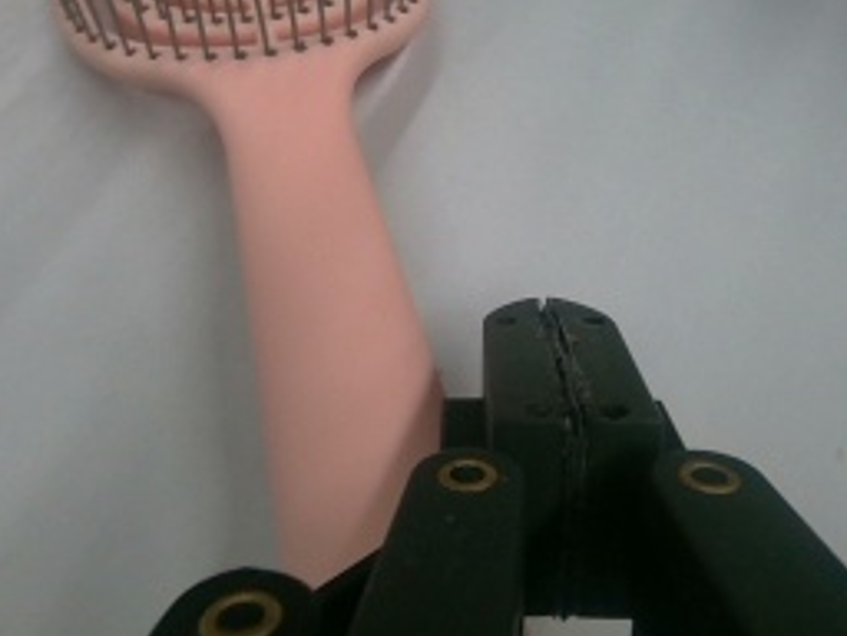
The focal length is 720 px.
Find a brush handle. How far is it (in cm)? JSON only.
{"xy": [345, 369], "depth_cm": 8.5}
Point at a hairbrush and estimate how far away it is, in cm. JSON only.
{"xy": [233, 11], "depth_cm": 12.5}
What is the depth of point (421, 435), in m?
0.083
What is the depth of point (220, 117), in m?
0.102
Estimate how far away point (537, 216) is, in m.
0.139
